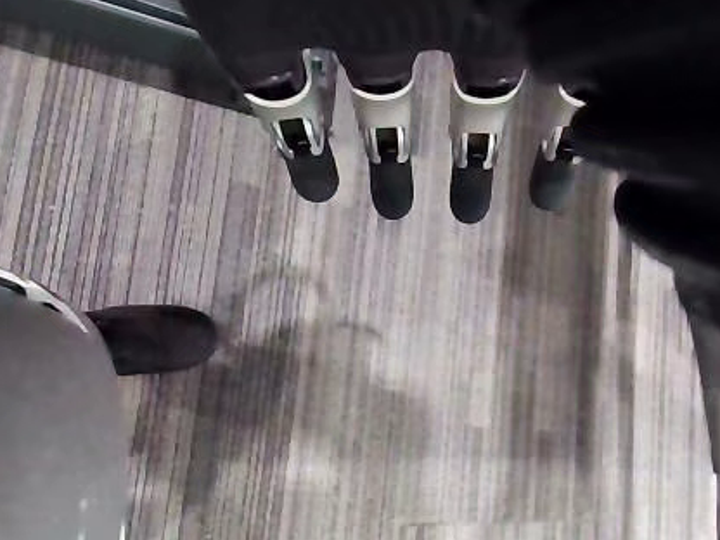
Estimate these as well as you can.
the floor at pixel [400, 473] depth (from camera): 608 mm
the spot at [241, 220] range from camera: 625 mm
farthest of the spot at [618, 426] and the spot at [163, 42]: the spot at [618, 426]
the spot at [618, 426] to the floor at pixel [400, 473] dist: 335 mm
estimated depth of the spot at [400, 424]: 619 mm
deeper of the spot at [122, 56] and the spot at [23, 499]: the spot at [122, 56]
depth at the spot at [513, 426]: 656 mm
